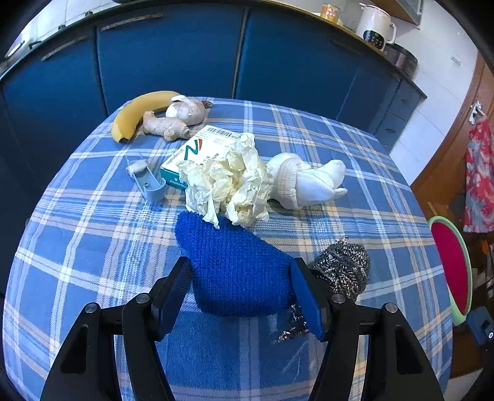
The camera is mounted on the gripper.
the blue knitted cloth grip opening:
2.3 inches
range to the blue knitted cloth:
4.1 inches
